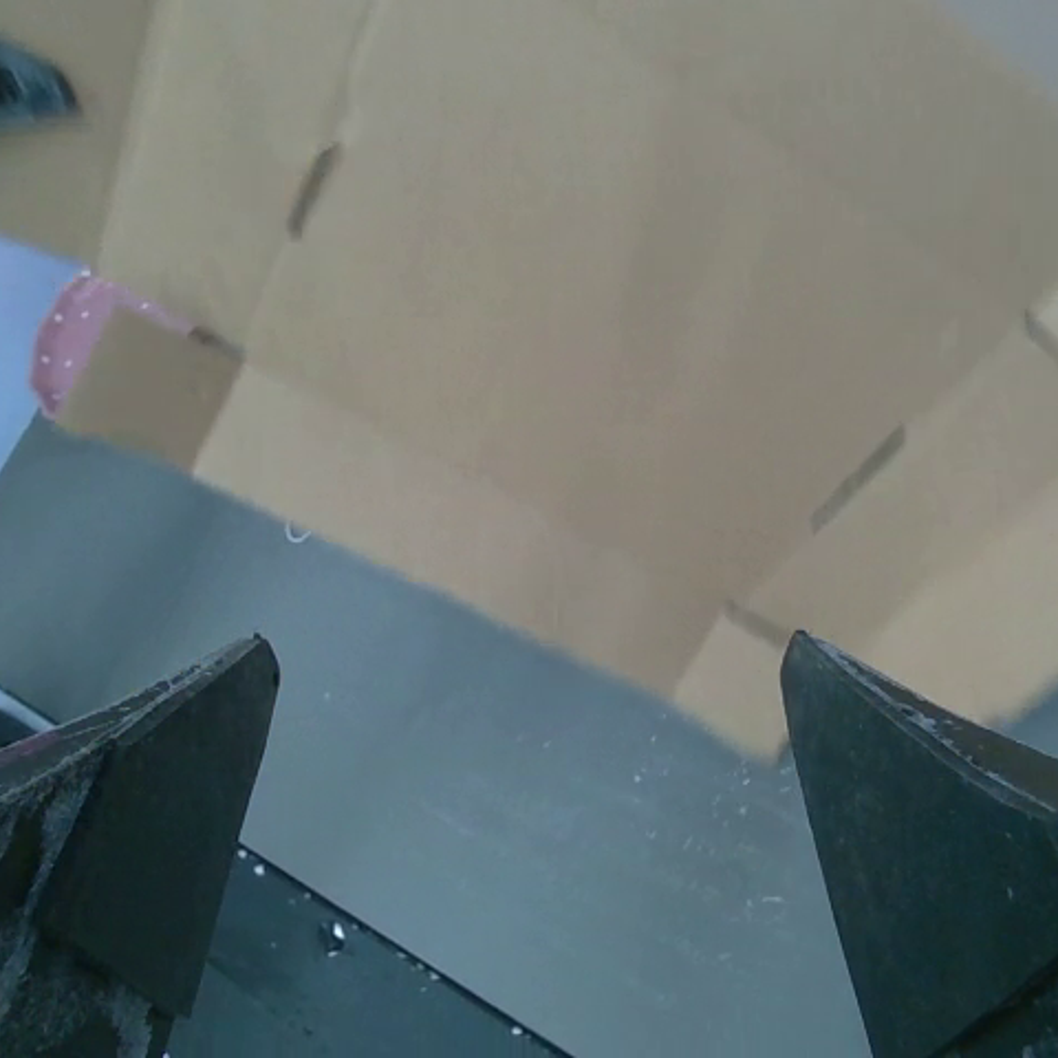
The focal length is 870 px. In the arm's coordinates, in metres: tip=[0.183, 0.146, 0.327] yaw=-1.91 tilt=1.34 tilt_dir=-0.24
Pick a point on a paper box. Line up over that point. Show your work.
Paper box: at (688, 331)
Spot straight below the gripper: (773, 842)
Gap right in the image ~ 0.013 m, ignoring height (the point only appears left of the landing spot because of the viewpoint)
Gap up in the image ~ 0.153 m
Image right, in the arm's axes = (cos(yaw), sin(yaw)) = (cos(-1.91), sin(-1.91)) = (-0.333, -0.943)
Image up, in the arm's axes = (-sin(yaw), cos(yaw)) = (0.943, -0.333)
Move = gap right * image right + gap up * image up = 0.013 * (-0.333, -0.943) + 0.153 * (0.943, -0.333) = (0.140, -0.063) m
Goal = tip + move = (0.183, 0.146) + (0.140, -0.063) = (0.323, 0.083) m
Length of the move = sqrt(0.140**2 + (-0.063)**2) = 0.154 m
Already lined up (within 0.02 m)? 0.154 >= 0.02, so no
